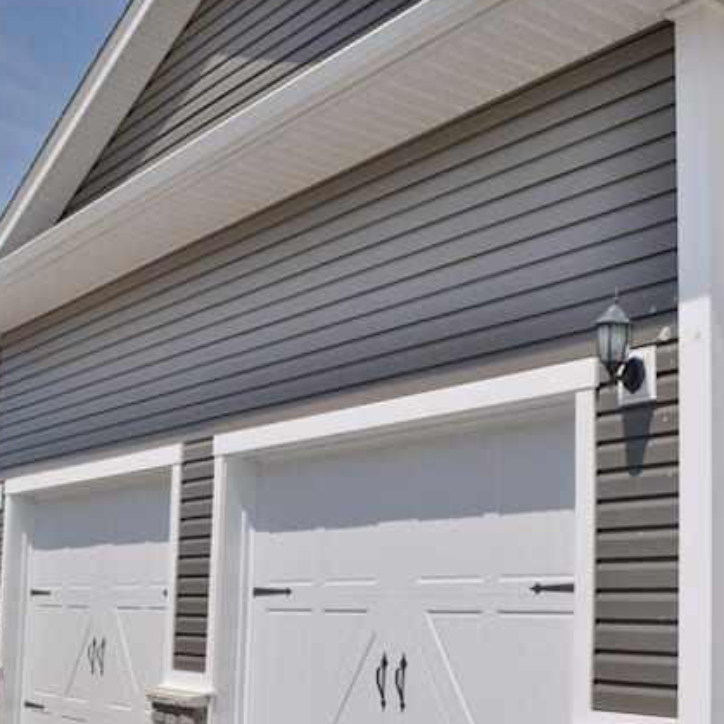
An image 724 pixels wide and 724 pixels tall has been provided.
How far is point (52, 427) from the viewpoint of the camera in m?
9.38

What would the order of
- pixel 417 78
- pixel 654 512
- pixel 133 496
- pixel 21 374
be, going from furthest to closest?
pixel 21 374 → pixel 133 496 → pixel 417 78 → pixel 654 512

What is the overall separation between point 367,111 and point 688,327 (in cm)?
213

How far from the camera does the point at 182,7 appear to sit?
317 inches

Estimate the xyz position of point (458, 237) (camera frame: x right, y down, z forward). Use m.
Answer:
(0.45, -0.57, 5.60)

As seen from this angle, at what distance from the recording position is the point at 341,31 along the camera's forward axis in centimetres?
669

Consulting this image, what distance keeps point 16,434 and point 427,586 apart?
545 cm

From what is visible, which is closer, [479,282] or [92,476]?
[479,282]

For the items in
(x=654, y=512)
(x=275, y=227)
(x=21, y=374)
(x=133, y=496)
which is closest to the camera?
(x=654, y=512)

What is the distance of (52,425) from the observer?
938cm

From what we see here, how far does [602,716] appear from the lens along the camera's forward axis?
4.41m

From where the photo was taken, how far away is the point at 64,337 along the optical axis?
9.39 meters

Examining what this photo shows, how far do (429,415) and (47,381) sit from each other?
494cm

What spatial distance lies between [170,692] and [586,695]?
3.34 m

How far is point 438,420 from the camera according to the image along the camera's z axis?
555 cm

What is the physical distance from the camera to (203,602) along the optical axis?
7097 mm

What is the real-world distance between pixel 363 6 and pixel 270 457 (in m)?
2.49

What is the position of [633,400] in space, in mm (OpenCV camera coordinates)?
(1029, 146, 4546)

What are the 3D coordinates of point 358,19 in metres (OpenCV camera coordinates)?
(-0.02, -1.81, 6.57)

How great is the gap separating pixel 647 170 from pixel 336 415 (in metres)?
2.15

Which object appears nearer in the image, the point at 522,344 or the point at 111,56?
the point at 522,344

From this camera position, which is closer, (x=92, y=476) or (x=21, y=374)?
(x=92, y=476)

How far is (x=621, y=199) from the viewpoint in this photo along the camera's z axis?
4.81 meters
